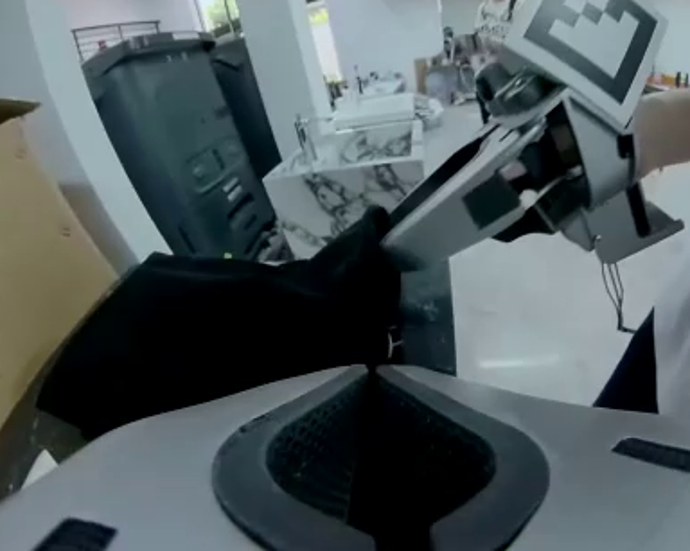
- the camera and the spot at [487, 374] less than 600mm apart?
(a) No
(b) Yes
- (a)
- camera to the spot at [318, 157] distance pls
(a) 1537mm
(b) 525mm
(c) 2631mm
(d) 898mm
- (d)
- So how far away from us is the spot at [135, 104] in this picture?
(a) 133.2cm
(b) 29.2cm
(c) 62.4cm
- (c)
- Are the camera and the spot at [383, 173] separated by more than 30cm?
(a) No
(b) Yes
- (b)
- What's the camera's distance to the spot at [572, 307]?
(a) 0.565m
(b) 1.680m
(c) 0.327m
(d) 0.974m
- (d)
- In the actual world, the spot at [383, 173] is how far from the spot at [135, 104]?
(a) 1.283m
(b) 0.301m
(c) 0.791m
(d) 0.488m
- (c)
